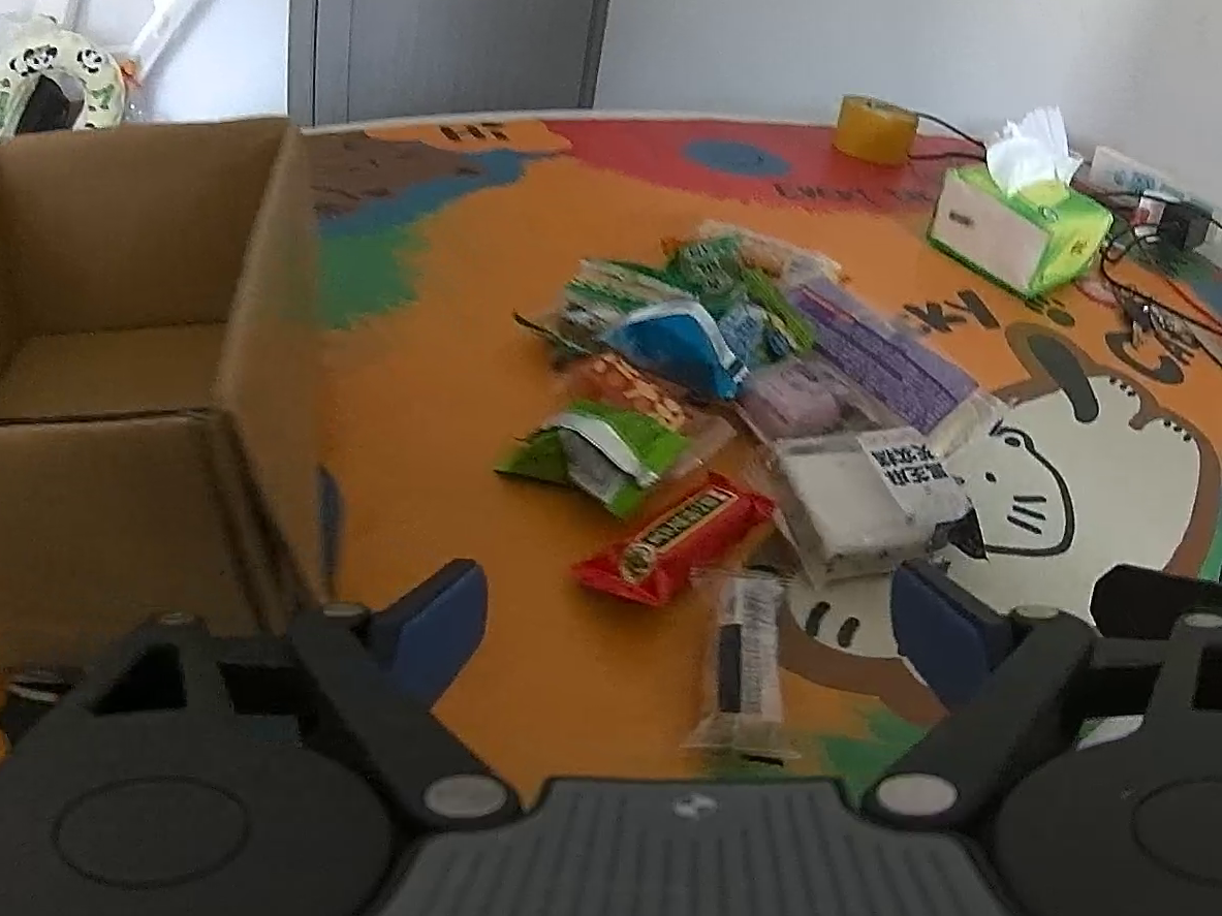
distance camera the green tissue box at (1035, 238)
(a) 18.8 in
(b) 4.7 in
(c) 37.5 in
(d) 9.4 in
(a) 18.8 in
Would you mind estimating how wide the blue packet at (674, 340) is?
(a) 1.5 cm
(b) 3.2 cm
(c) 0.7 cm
(b) 3.2 cm
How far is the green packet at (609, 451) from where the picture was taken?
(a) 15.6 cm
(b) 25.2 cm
(b) 25.2 cm
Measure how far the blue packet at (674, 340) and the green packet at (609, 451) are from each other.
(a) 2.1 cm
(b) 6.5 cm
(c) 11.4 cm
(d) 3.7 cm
(b) 6.5 cm
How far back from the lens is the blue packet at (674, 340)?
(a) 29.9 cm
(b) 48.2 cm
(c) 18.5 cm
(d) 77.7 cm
(a) 29.9 cm
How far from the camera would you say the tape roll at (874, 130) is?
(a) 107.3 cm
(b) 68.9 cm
(b) 68.9 cm
